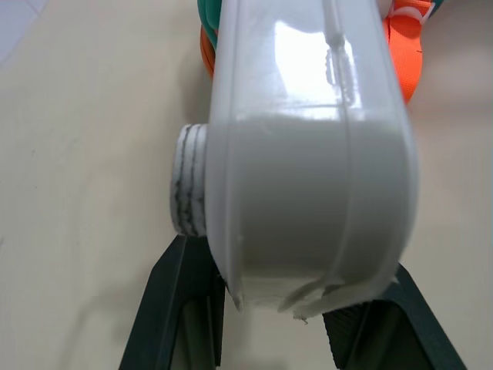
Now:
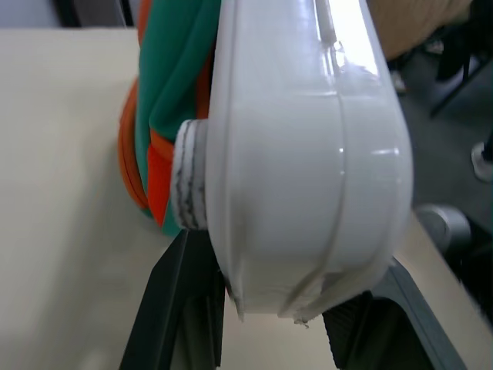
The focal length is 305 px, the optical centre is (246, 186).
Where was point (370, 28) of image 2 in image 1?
moved
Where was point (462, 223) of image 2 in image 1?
out of view
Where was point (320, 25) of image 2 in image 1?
moved
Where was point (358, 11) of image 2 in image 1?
moved
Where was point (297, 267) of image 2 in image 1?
moved
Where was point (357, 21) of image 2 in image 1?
moved
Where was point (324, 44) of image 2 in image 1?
moved
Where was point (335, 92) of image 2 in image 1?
moved
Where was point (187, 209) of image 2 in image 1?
on the gripper
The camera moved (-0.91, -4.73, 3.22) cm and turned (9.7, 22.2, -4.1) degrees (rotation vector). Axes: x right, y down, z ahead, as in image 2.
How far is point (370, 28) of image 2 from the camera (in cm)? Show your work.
In image 1: it moved, so can't triangulate
Depth by eye ≈ 5.9 cm
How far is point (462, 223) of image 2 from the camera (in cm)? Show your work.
In image 1: out of view, so can't triangulate
Depth by eye ≈ 34.8 cm
